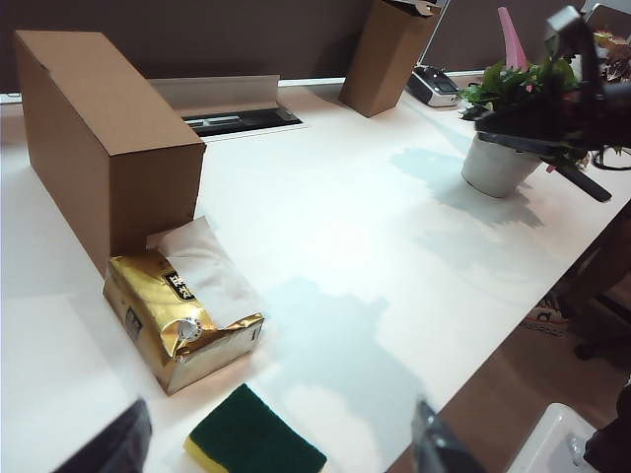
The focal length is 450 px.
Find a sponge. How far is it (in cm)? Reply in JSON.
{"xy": [242, 438], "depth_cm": 38.1}
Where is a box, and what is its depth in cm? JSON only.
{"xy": [116, 158], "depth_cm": 37.8}
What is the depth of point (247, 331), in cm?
44.4
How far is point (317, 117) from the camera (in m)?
0.983
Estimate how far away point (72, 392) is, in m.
0.391
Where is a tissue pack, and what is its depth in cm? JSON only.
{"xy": [172, 329], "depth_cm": 40.3}
